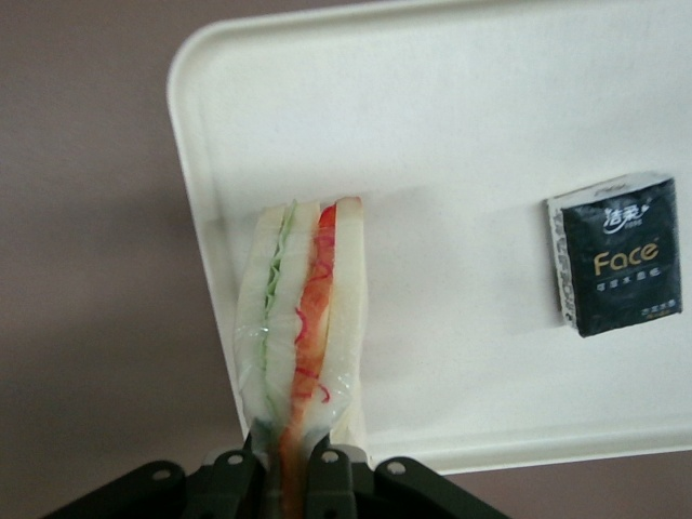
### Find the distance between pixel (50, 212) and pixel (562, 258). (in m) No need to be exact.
Best guess: 0.28 metres.

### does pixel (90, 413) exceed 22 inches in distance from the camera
no

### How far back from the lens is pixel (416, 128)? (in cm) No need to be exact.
The camera is 22 centimetres from pixel (416, 128).

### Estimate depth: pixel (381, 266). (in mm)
I'd estimate 240 millimetres.

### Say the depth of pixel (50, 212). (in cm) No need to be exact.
Estimated at 23 centimetres.

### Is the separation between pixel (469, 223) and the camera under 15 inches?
yes

